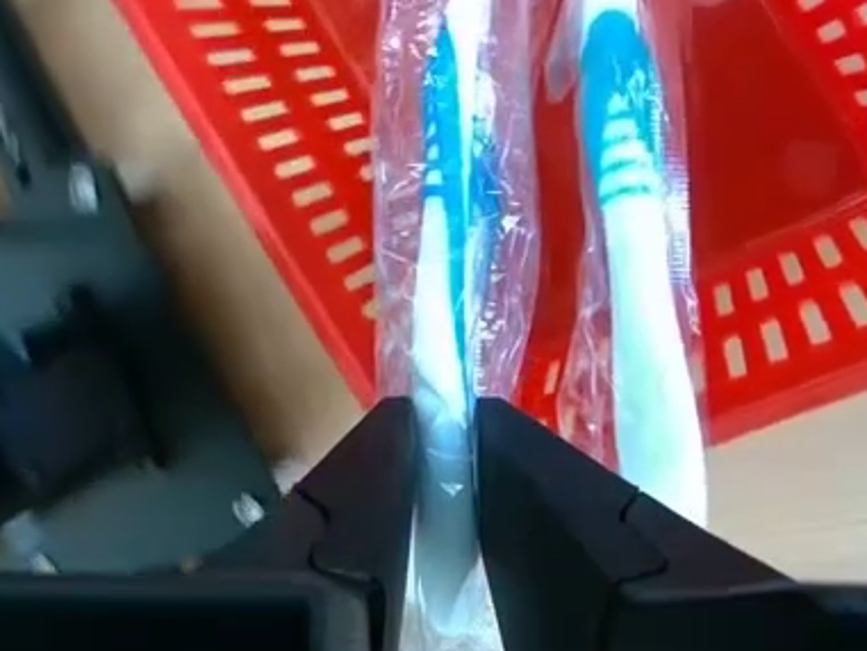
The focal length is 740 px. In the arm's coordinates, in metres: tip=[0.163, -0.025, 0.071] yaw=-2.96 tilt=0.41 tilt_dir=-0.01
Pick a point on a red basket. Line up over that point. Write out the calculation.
Red basket: pixel (820, 158)
Spot straight below the gripper: (546, 290)
Error right in the image ~ 0.055 m
Error up in the image ~ 0.036 m
Image right, in the arm's axes = (cos(yaw), sin(yaw)) = (cos(-2.96), sin(-2.96)) = (-0.984, -0.181)
Image up, in the arm's axes = (-sin(yaw), cos(yaw)) = (0.181, -0.984)
Move = error right * image right + error up * image up = 0.055 * (-0.984, -0.181) + 0.036 * (0.181, -0.984) = (-0.048, -0.045) m
New position = tip + move = (0.163, -0.025) + (-0.048, -0.045) = (0.115, -0.070) m
Distance to move = sqrt((-0.048)**2 + (-0.045)**2) = 0.066 m
Lined up already (within 0.02 m)? 0.066 >= 0.02, so no
